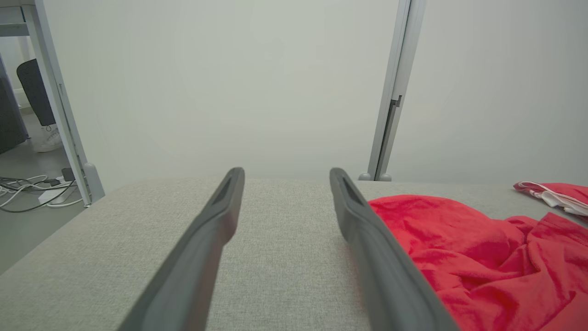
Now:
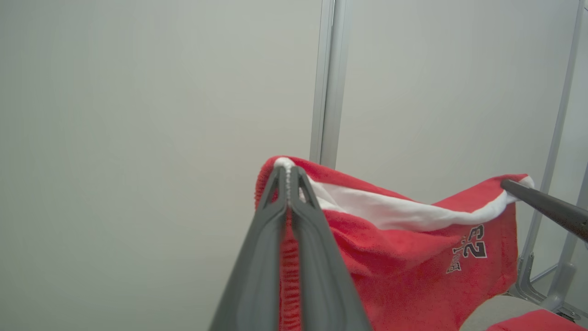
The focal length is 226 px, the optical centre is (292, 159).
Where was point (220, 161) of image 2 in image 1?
[314, 44]
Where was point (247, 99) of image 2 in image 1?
out of view
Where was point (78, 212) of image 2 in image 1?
[232, 76]
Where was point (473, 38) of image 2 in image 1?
out of view
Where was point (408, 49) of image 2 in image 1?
out of view
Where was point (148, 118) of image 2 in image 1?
[270, 13]
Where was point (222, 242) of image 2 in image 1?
[313, 107]
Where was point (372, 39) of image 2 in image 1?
out of view
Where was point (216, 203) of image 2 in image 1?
[310, 77]
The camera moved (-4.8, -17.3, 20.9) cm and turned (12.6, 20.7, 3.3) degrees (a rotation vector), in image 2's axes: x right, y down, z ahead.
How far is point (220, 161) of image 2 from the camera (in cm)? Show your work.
Same point in image 1: (314, 44)
Lens distortion: small
With the camera's turn undone = (314, 44) rotated by (-12.6, -20.7, -3.3) degrees = (227, 100)
Shift in y = 100 - 161 = -61 px
Pixels from centre = 100 - 159 = -59 px
Depth = (focal length · move down - pixels from centre · move ahead) / shift = (226 · (-17.3) - (-59) · 20.9) / (-61) = (-3909.8 - (-1233.1)) / (-61) = -2676.7 / (-61) = 43.9 cm
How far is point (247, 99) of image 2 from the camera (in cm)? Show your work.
Same point in image 1: out of view, so can't triangulate
Depth ≈ 42.9 cm
